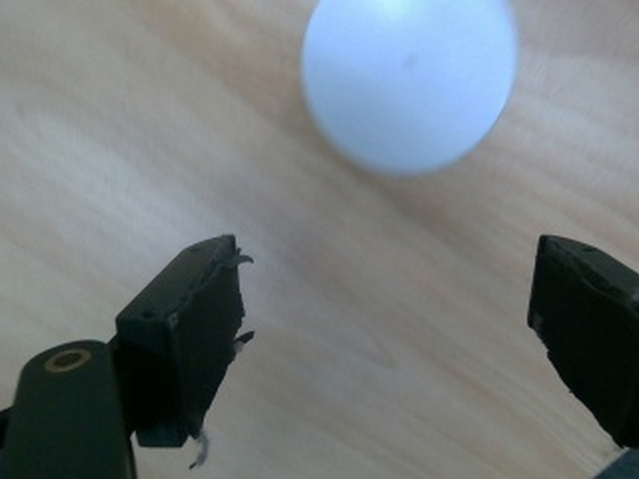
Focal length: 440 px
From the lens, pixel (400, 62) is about 7.9 cm away.
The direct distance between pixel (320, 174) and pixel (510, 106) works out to 6.2 cm.
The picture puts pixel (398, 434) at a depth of 17.2 cm.
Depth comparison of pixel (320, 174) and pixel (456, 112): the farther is pixel (320, 174).
